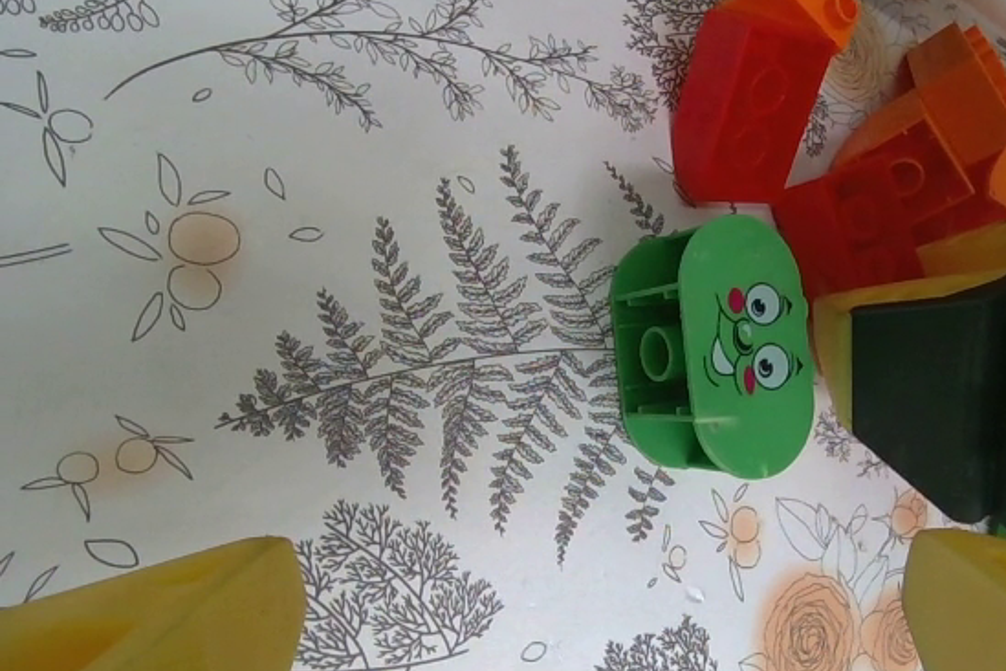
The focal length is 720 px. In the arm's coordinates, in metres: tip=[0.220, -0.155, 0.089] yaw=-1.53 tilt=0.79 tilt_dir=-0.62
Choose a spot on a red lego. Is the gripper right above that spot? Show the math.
Red lego: pixel (766, 44)
Going straight down, the gripper lands at: (424, 503)
Gap right in the image ~ 0.078 m
Gap up in the image ~ 0.113 m
Image right, in the arm's axes = (cos(yaw), sin(yaw)) = (cos(-1.53), sin(-1.53)) = (0.041, -0.999)
Image up, in the arm's axes = (-sin(yaw), cos(yaw)) = (0.999, 0.041)
Move = gap right * image right + gap up * image up = 0.078 * (0.041, -0.999) + 0.113 * (0.999, 0.041) = (0.116, -0.073) m
Goal = tip + move = (0.220, -0.155) + (0.116, -0.073) = (0.336, -0.228) m
Distance to move = sqrt(0.116**2 + (-0.073)**2) = 0.137 m
Lined up (within 0.02 m)? 0.137 >= 0.02, so no
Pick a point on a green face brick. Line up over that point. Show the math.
Green face brick: pixel (715, 358)
Going straight down, the gripper lands at: (424, 503)
Gap right in the image ~ 0.057 m
Gap up in the image ~ 0.032 m
Image right, in the arm's axes = (cos(yaw), sin(yaw)) = (cos(-1.53), sin(-1.53)) = (0.041, -0.999)
Image up, in the arm's axes = (-sin(yaw), cos(yaw)) = (0.999, 0.041)
Move = gap right * image right + gap up * image up = 0.057 * (0.041, -0.999) + 0.032 * (0.999, 0.041) = (0.034, -0.056) m
Goal = tip + move = (0.220, -0.155) + (0.034, -0.056) = (0.254, -0.211) m
Distance to move = sqrt(0.034**2 + (-0.056)**2) = 0.066 m
Already lined up (within 0.02 m)? 0.066 >= 0.02, so no
